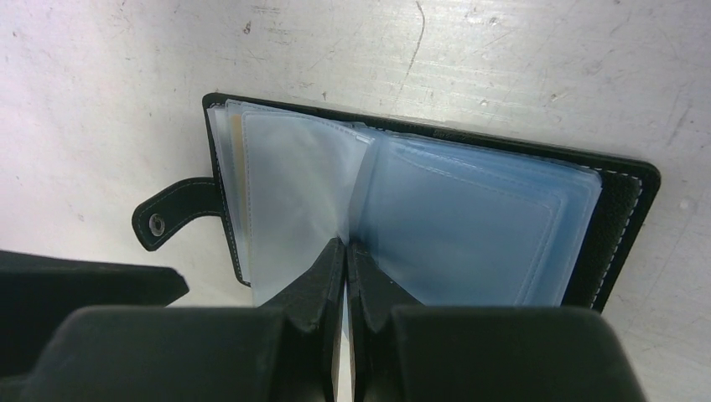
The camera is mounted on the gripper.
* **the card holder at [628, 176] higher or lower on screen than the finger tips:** higher
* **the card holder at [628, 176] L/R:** right
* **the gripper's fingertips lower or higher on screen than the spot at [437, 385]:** higher
